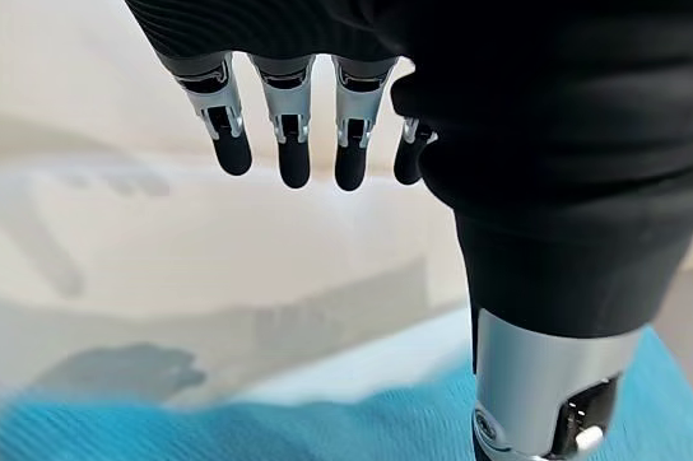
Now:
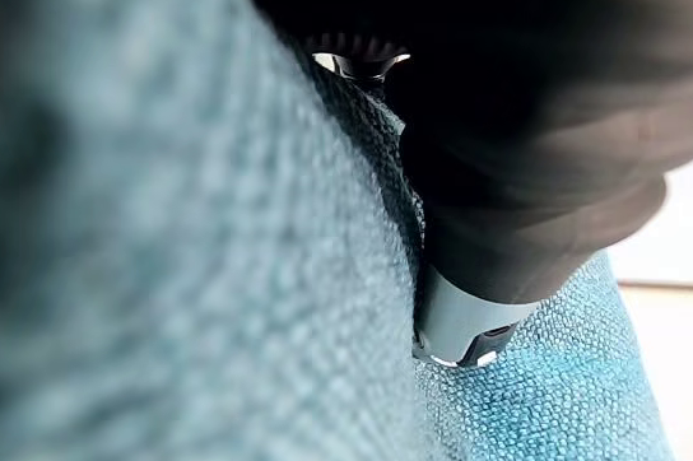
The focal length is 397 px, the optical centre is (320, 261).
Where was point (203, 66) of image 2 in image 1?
out of view
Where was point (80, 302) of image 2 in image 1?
out of view
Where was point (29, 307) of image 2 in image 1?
out of view
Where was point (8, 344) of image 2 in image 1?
out of view
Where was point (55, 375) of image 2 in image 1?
out of view
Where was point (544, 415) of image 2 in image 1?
out of view
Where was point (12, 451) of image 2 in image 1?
out of view
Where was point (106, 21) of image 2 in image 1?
out of view
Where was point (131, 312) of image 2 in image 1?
out of view
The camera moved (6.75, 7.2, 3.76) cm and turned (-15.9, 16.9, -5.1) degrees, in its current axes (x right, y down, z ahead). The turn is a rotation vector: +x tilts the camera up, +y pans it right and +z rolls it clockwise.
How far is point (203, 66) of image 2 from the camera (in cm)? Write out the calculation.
Match in image 1: out of view, so can't triangulate
Depth by eye ≈ 4.4 cm
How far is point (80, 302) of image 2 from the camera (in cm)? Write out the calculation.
Match in image 1: out of view, so can't triangulate
Depth by eye ≈ 4.1 cm
